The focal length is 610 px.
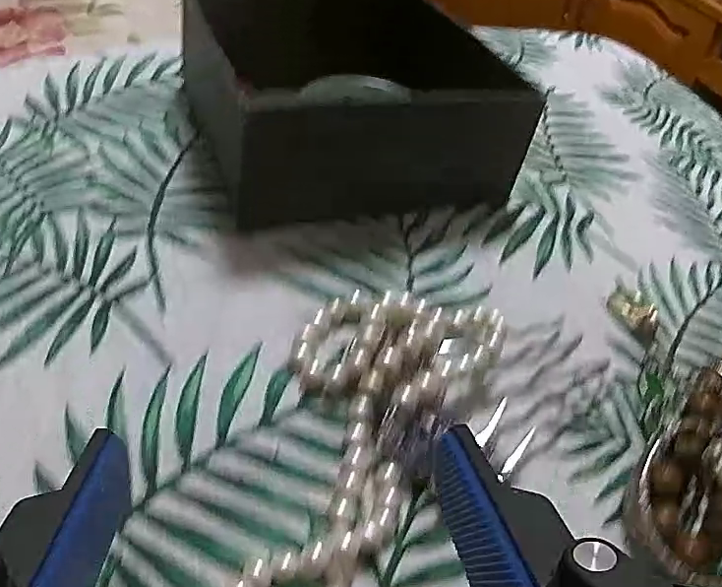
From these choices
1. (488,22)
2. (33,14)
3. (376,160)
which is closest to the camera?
(376,160)

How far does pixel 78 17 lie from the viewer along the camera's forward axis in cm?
99.3

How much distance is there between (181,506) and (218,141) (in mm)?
141

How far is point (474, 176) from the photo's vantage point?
0.818 feet

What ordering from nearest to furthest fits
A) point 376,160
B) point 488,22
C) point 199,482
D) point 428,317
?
1. point 199,482
2. point 428,317
3. point 376,160
4. point 488,22

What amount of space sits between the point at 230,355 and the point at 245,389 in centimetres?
1.4

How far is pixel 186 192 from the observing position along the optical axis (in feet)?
0.778

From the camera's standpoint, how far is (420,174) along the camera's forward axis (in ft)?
0.775

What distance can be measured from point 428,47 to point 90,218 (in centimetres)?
19.1

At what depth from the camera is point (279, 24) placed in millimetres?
285

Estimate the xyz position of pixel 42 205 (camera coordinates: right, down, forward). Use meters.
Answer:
(-0.127, -0.036, 0.218)

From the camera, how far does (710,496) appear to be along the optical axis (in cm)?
17.1

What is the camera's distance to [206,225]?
8.89 inches

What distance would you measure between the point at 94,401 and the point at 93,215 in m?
0.087

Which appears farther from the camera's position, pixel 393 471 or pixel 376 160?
pixel 376 160

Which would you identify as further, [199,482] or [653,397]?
[653,397]

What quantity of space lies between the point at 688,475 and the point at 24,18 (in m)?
1.254

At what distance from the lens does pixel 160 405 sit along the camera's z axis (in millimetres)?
170

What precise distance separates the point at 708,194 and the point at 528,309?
0.632 feet

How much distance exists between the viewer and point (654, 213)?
0.968 ft

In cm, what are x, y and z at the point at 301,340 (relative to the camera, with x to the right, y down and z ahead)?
(-1.9, 1.5, 19.6)

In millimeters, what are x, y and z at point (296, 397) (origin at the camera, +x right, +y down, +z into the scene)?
(-19, 32, 182)

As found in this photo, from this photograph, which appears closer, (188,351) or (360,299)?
(188,351)
